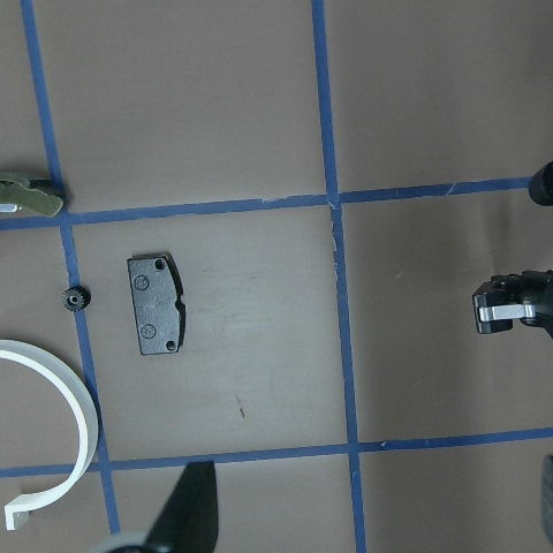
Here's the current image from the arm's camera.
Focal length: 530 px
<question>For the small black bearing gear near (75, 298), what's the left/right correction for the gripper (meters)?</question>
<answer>left 0.247 meters</answer>
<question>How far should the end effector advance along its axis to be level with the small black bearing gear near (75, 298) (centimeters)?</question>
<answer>32.0 centimeters</answer>
